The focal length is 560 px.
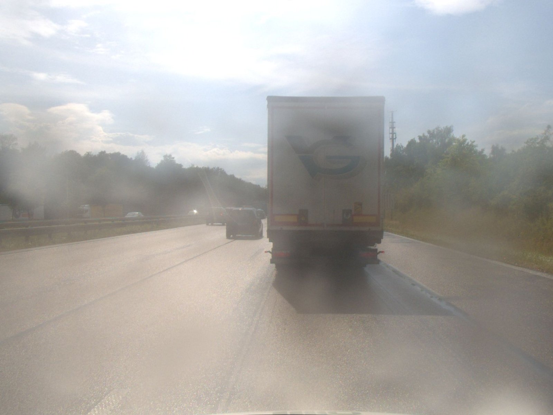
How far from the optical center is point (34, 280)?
37.8 ft

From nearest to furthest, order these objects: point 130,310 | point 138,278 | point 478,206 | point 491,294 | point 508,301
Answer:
point 130,310 < point 508,301 < point 491,294 < point 138,278 < point 478,206

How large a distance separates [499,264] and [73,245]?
1584 centimetres

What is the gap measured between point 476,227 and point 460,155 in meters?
21.5

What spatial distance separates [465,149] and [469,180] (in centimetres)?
977

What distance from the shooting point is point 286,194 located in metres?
12.2

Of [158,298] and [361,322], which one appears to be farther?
[158,298]

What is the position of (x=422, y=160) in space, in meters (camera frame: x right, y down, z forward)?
(3.05, -0.93, 11.63)

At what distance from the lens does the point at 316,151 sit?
12024 millimetres

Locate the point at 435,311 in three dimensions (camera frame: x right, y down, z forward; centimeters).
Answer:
(243, 151, 852)

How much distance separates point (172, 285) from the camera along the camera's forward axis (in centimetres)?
1109

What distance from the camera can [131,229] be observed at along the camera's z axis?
33526mm

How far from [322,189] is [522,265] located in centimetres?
772

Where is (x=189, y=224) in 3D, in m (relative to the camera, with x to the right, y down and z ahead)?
(-7.70, 1.43, 49.85)

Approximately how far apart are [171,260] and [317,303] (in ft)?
27.9

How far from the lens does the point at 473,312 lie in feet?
27.3

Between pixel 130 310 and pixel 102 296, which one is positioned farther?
pixel 102 296

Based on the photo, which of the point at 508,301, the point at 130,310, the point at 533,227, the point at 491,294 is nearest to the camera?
the point at 130,310

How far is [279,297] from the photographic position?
9.53 meters

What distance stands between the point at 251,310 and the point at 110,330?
2188mm

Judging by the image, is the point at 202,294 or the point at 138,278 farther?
the point at 138,278

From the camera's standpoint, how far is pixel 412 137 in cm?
1175

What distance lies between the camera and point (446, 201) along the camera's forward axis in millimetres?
55708
